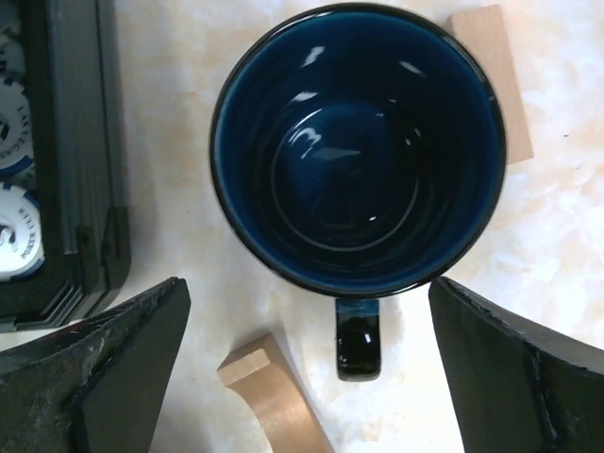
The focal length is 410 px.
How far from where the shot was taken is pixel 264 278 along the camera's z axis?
20.9 cm

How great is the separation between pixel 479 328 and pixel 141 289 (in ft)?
0.552

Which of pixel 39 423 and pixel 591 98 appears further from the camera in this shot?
pixel 591 98

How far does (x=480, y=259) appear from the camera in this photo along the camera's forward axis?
204 mm

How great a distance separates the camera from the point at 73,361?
0.080 metres

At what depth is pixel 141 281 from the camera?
0.695ft

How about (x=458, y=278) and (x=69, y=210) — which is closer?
(x=69, y=210)

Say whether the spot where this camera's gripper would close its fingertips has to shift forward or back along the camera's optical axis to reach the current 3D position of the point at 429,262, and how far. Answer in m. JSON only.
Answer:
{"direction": "back", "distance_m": 0.025}

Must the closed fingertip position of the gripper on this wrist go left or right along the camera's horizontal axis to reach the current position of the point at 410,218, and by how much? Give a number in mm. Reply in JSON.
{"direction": "right", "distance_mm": 41}

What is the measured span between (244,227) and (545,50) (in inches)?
7.35

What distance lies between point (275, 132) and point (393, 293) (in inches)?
3.01

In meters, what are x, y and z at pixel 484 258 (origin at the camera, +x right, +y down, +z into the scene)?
(0.093, 0.016, 0.204)

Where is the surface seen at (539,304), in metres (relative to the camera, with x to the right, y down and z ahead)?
(0.122, 0.040, 0.202)

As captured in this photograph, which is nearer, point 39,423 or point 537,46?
point 39,423

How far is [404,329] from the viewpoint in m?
0.206

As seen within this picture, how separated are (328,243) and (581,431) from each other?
0.381ft

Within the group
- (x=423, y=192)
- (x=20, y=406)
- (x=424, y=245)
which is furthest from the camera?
(x=423, y=192)

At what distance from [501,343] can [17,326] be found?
165 mm

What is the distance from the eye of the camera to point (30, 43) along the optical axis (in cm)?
15.8

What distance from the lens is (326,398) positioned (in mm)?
207

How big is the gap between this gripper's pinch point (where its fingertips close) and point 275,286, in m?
0.062

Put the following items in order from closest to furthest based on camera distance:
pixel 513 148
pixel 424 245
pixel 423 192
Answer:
pixel 424 245 < pixel 423 192 < pixel 513 148

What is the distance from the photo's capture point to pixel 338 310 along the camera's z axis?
0.451 ft

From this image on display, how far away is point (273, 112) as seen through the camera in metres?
0.149

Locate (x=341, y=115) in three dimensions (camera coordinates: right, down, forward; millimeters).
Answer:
(16, -45, 165)

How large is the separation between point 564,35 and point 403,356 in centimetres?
18.4

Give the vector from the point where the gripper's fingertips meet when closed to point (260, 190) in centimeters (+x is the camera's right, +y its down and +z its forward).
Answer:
(-1.8, -3.5, 0.5)
